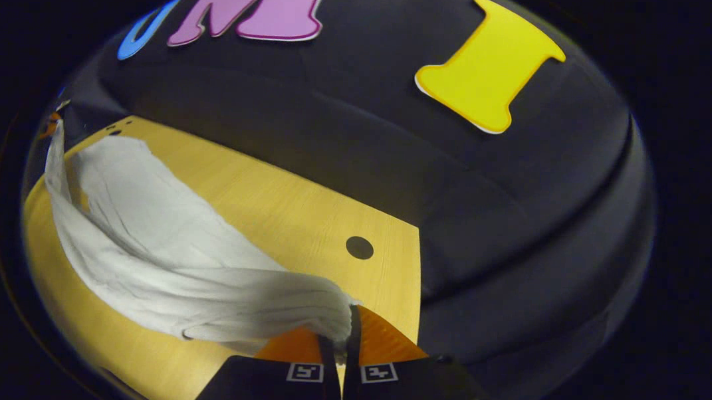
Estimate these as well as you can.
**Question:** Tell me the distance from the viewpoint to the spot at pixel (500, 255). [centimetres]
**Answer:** 42.4 centimetres

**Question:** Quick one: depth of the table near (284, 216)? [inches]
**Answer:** 14.8 inches

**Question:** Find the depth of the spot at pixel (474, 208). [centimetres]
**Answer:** 40.5 centimetres

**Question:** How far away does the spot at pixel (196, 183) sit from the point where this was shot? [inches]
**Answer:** 13.2 inches

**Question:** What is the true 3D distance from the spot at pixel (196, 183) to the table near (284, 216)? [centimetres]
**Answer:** 20.2 centimetres

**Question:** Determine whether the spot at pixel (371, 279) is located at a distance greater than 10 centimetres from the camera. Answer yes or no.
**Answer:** yes

